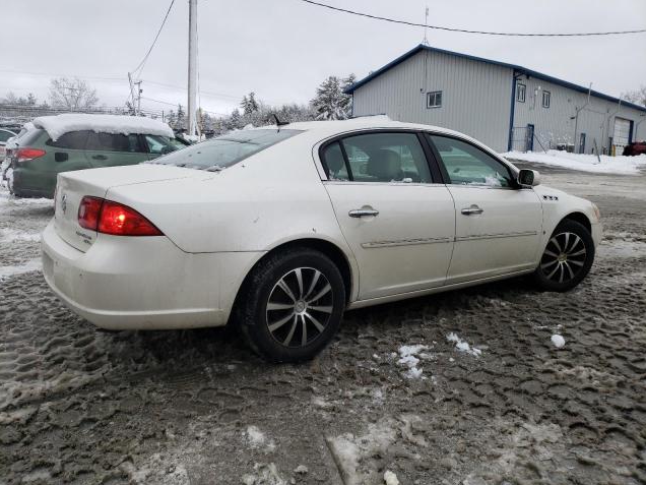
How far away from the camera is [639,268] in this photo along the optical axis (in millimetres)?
5144

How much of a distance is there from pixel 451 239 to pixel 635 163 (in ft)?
107

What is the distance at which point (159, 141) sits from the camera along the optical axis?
8.74 meters

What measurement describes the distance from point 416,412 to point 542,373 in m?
0.90

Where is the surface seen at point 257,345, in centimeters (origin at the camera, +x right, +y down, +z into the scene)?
(-36, 57, 271)

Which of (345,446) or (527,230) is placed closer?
(345,446)

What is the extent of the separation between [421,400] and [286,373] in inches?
29.8

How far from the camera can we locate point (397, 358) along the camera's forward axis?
9.79ft

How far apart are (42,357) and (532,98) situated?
30.7m

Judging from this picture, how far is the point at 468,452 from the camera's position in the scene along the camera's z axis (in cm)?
210

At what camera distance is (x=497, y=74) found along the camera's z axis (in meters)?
27.1

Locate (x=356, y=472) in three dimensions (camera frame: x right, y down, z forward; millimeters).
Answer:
(134, 928, 1982)

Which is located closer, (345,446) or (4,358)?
(345,446)

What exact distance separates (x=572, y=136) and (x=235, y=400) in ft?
119

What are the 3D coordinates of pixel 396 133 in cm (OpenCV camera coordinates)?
(53, -77, 350)

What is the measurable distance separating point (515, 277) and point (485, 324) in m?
0.89

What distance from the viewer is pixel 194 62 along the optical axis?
58.0ft

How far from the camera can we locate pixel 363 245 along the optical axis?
2998mm

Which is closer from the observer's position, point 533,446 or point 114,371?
point 533,446

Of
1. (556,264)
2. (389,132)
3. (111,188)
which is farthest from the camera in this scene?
(556,264)

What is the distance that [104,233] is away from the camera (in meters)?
2.44

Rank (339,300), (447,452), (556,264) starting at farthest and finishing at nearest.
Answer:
1. (556,264)
2. (339,300)
3. (447,452)

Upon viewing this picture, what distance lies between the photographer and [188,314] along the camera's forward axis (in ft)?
8.29
